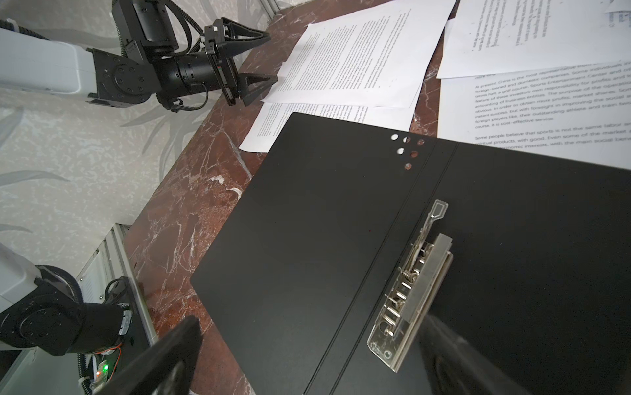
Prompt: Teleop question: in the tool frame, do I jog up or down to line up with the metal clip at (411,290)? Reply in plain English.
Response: To aim directly at the metal clip at (411,290), the end effector must shift, in its own frame, down.

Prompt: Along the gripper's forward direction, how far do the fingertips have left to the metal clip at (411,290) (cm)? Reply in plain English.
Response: Projected onto the approach axis, the distance from the fingertips to the metal clip at (411,290) comes to 5.9 centimeters.

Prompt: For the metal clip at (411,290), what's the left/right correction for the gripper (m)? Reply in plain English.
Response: In the left-right direction, the metal clip at (411,290) is displaced from the claw by 0.081 meters to the right.

